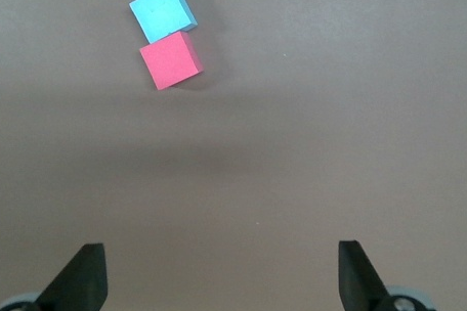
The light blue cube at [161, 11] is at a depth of 50.8 cm.
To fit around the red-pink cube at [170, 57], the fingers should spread 6.6 cm.
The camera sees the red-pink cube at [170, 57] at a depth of 51.6 cm.
